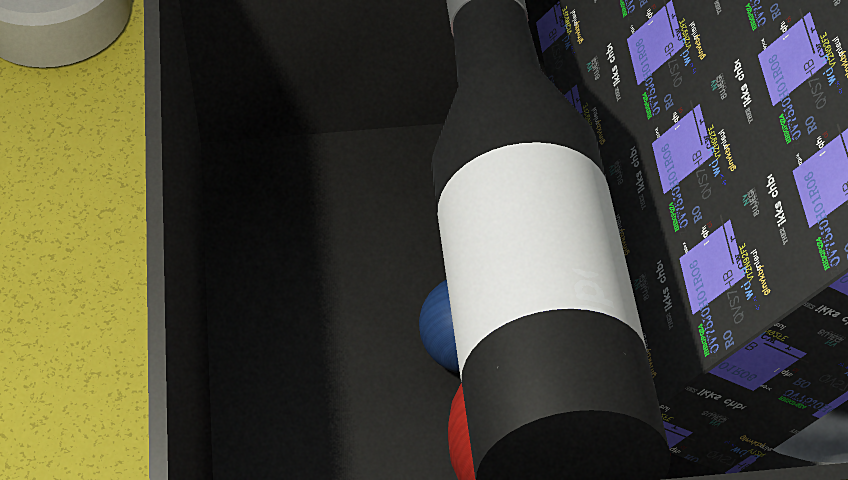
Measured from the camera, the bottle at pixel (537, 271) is 0.586 meters away.
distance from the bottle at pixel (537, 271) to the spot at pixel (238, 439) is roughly 0.196 meters
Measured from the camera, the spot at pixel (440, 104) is 0.826 meters away.
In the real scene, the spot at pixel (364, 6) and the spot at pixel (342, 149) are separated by 0.079 meters, point to point.
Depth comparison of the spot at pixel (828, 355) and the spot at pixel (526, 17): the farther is the spot at pixel (526, 17).
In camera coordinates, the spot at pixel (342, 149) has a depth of 0.827 meters.
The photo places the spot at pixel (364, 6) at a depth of 0.774 meters.
